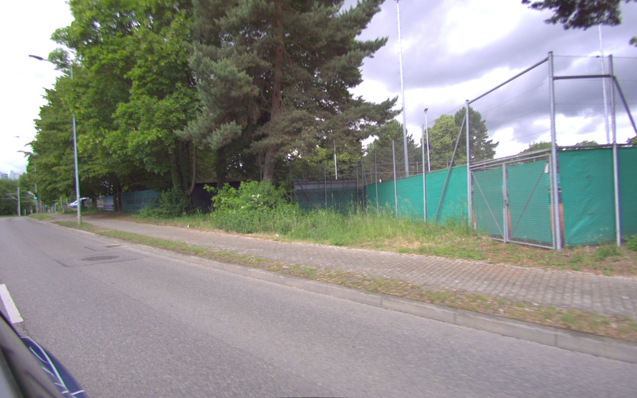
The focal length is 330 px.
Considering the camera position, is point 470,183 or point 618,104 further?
point 470,183

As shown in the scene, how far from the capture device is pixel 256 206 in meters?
13.3

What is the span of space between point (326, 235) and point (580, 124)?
21.7 ft

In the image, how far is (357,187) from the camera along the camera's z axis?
77.0 feet

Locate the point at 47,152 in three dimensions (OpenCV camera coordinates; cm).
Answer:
(-2294, -382, 2856)

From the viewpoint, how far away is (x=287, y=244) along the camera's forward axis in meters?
9.42

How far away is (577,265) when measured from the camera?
5751 millimetres

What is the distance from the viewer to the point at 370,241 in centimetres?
973

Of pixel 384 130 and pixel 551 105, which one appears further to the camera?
pixel 384 130

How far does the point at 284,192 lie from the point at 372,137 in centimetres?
507

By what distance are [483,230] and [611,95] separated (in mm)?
3961

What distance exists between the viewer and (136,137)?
15.0m

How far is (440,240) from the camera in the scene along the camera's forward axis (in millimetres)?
8927

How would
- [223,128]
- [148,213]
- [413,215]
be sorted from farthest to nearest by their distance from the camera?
[148,213] → [413,215] → [223,128]

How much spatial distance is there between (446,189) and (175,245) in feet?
29.3

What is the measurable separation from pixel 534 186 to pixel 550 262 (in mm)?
2059

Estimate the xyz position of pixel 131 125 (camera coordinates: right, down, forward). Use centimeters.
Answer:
(-907, -350, 1648)

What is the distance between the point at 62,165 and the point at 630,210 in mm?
32981

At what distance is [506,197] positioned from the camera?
8231 millimetres

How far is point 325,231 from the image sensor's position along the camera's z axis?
10.2 m

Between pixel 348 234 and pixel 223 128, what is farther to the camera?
pixel 223 128

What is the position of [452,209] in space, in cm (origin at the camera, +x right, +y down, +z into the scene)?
(463, 38, 1101)

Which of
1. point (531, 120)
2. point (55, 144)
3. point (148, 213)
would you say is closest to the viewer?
point (531, 120)
